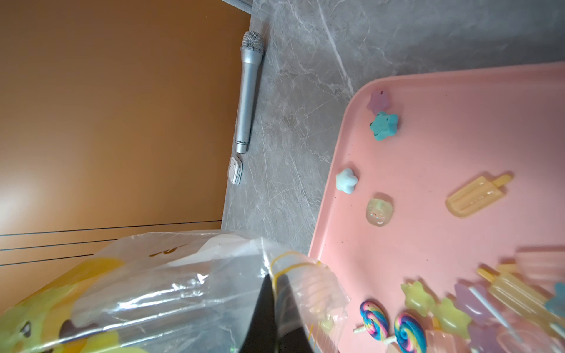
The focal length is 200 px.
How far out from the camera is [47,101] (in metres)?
0.408

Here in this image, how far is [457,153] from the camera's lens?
0.136m

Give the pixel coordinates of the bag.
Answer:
(153, 284)

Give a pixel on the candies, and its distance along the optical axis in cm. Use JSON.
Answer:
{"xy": [471, 195], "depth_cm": 12.9}

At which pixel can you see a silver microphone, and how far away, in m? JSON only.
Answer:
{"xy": [249, 91], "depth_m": 0.422}

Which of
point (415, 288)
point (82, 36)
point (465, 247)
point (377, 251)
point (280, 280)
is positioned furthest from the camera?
point (82, 36)

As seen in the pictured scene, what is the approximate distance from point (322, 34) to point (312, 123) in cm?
11.0

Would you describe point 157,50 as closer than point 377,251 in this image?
No

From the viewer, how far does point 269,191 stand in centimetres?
36.7

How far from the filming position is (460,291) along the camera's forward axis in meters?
0.130

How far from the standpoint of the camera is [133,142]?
49.9 cm

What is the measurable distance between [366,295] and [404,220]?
7.9 centimetres

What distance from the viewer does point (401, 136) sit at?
0.551 ft

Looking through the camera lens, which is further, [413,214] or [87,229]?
[87,229]

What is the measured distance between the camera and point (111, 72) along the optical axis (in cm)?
44.2

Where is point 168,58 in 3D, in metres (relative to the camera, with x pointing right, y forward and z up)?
(-0.264, 0.483, 0.259)

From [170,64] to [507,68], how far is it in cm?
57.6

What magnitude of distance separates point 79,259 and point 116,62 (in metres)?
0.478

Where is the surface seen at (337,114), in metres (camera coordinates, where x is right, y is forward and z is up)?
(0.073, 0.237, 0.064)

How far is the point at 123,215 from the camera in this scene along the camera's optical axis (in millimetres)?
537
